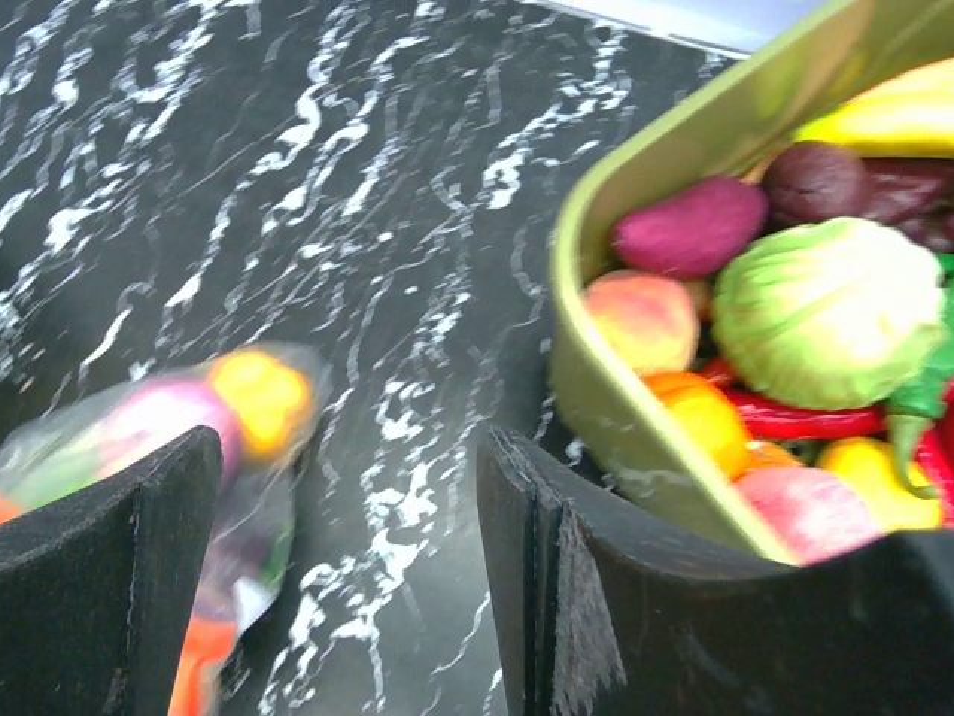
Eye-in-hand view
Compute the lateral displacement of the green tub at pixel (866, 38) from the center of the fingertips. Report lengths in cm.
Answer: right 28.9 centimetres
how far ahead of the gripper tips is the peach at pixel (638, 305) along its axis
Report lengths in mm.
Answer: 166 millimetres
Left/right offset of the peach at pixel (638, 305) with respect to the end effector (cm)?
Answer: right 15.1 centimetres
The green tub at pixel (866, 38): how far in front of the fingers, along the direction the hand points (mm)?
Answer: 288 millimetres
